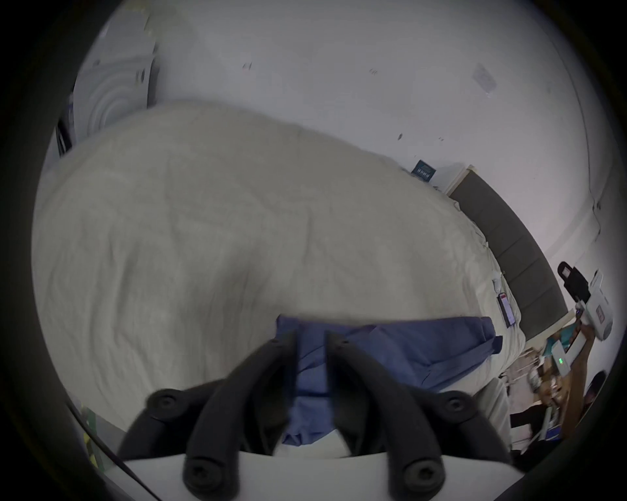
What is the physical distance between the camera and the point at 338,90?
758mm

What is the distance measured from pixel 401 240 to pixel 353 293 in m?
0.23

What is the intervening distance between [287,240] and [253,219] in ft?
0.22

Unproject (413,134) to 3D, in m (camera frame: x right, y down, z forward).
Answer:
(0.630, -0.744, 0.917)

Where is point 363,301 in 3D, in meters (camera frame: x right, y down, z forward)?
(0.079, 0.080, 0.280)

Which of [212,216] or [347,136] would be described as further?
[347,136]

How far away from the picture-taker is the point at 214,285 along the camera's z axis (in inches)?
8.09

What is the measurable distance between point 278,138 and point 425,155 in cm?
102.9

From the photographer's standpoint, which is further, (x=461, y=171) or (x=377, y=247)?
(x=461, y=171)

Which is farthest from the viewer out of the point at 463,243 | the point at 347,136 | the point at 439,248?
the point at 347,136

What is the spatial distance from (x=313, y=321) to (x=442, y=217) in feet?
2.58

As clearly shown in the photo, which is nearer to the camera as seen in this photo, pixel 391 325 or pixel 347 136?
pixel 391 325

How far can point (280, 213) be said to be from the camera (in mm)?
323

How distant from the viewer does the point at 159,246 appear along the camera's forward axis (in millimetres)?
199

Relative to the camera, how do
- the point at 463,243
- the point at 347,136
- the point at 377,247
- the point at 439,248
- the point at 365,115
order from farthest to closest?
the point at 347,136 > the point at 365,115 > the point at 463,243 > the point at 439,248 > the point at 377,247

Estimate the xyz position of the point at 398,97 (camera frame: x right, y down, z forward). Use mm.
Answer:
(487, -888, 751)

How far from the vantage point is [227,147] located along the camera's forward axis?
1.325 feet

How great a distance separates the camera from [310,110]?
0.85 meters

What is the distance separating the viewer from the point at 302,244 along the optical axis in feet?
0.99

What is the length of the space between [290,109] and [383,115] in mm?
542

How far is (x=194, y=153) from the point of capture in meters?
0.34

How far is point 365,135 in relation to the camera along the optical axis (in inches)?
37.65

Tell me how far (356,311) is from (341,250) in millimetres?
111
